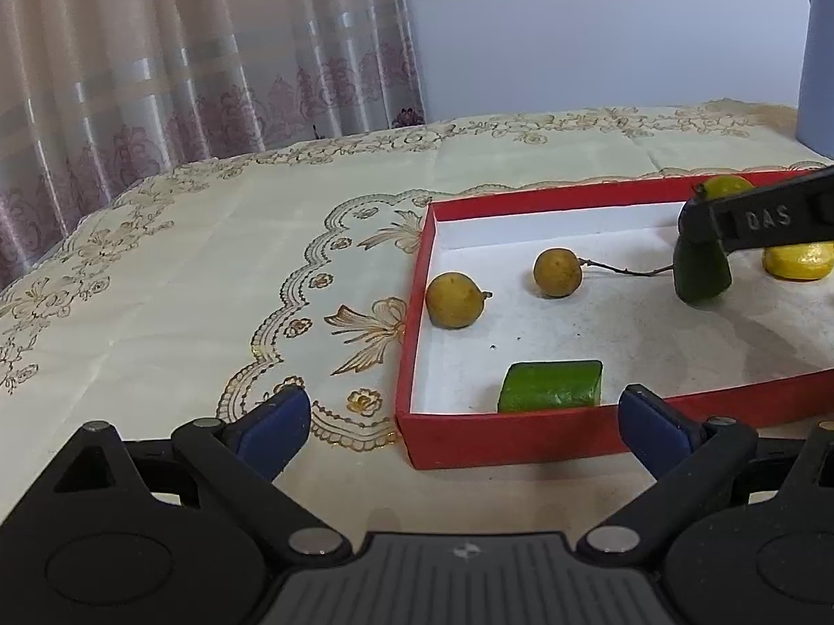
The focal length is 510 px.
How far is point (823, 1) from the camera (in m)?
0.384
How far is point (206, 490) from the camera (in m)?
0.071
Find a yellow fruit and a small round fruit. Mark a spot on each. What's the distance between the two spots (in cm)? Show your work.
Yellow fruit: pixel (799, 260), depth ≈ 25.8 cm
Small round fruit: pixel (452, 297), depth ≈ 25.8 cm
Offset across the image ≈ 20.7 cm
Depth offset = 25.8 - 25.8 = 0.0 cm
Distance = √(offset across the image² + depth offset²) = √(20.7² + 0.0²) = 20.7 cm
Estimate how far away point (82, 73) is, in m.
0.638
